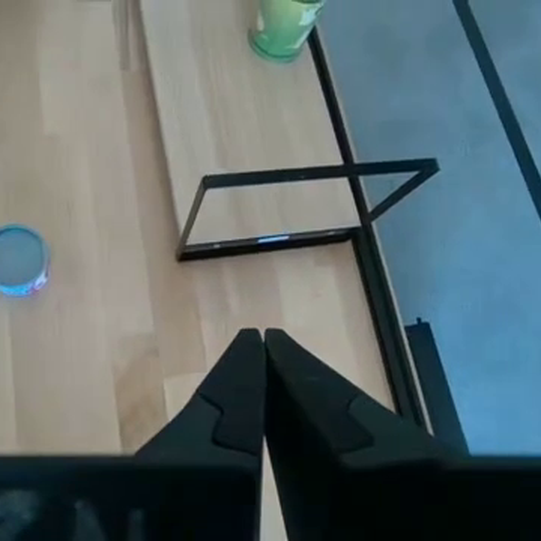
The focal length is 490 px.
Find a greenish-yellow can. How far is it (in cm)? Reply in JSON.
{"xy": [283, 47], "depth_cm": 55.7}
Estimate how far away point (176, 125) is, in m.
0.529
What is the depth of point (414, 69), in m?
1.820
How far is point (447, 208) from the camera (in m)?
1.643
